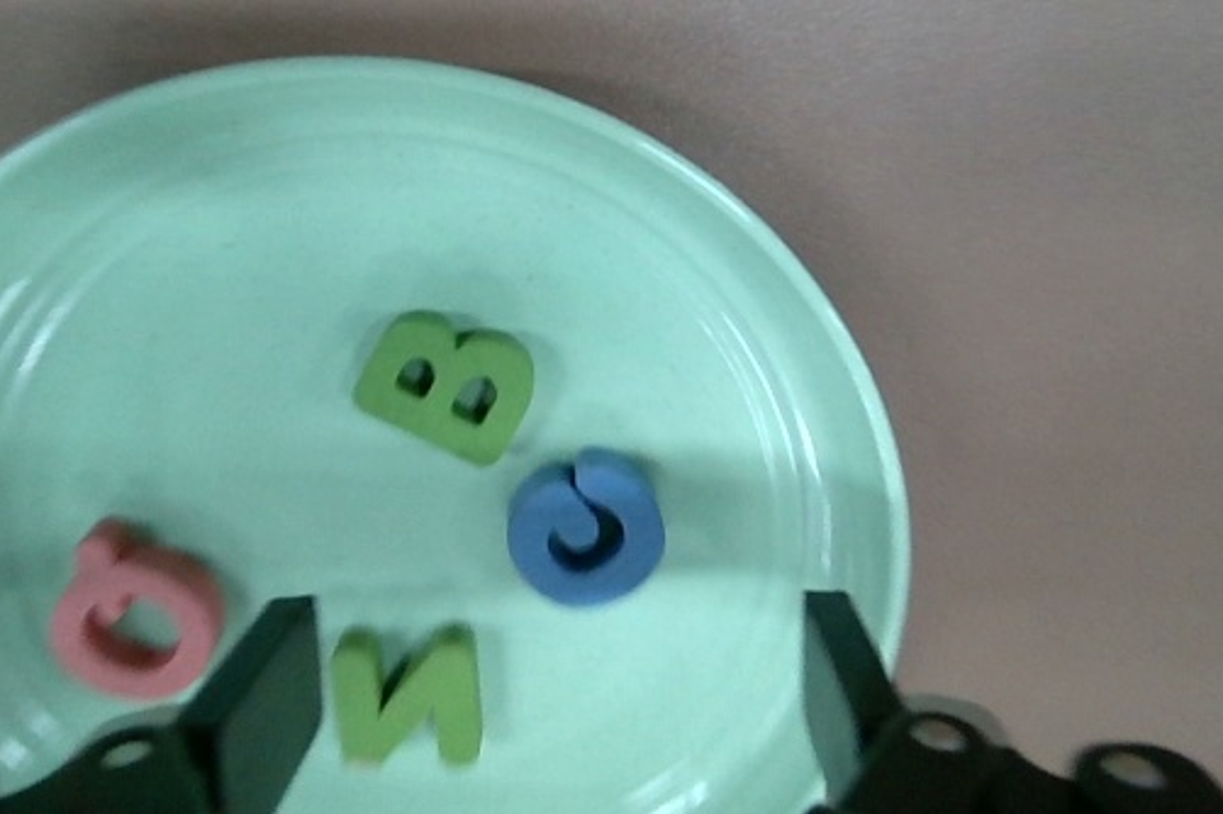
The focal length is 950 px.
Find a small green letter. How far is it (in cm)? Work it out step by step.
Position in the image: (451, 388)
Endpoints: (378, 345), (523, 414)
Apparent size = sqrt((523 - 378)**2 + (414 - 345)**2) = 161 px
Physical size ~ 3.0 cm
Depth = focal length * physical size / apparent size = 950 * 3.0 / 161 = 17.7 cm
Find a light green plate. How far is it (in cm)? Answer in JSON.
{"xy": [132, 322], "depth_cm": 17.5}
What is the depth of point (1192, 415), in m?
0.20
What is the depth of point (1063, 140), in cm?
18.1
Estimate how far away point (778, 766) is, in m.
0.19
